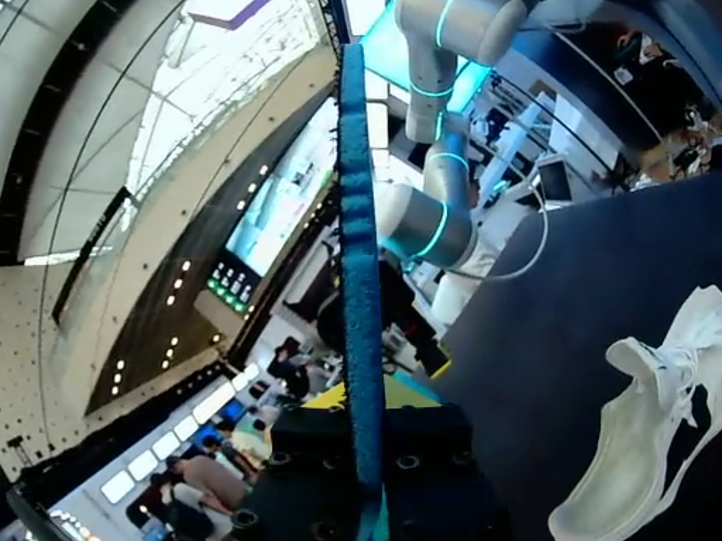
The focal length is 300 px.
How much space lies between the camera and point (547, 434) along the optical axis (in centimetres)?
32.0

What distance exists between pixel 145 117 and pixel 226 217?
3.147m

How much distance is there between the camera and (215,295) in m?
6.904

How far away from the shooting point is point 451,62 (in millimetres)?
413

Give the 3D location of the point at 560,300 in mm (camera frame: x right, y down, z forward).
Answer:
(397, 64, 499)

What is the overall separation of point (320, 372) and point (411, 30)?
388.0 centimetres

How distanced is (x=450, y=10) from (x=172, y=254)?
6.766 meters

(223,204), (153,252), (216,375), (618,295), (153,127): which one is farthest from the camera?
(216,375)

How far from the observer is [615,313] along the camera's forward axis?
328 mm

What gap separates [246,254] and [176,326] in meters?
2.856

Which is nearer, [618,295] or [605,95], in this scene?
[618,295]

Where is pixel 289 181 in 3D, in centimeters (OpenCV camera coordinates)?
(-163.3, -201.9, 644.1)

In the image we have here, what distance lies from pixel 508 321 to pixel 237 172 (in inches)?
249.12

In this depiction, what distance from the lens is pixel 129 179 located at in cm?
425.0

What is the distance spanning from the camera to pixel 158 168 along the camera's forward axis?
15.304 ft

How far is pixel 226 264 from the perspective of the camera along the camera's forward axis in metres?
6.867

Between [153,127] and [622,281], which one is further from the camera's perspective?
[153,127]

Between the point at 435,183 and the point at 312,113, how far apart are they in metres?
6.630

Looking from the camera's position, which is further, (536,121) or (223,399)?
(223,399)

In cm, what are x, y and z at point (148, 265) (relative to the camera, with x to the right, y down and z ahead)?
(-448.5, -6.9, 514.1)

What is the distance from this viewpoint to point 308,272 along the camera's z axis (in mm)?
7657

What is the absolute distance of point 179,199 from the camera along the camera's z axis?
16.907 ft

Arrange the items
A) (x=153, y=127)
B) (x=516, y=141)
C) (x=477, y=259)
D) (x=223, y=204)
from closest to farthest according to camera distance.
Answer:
(x=477, y=259) < (x=516, y=141) < (x=153, y=127) < (x=223, y=204)
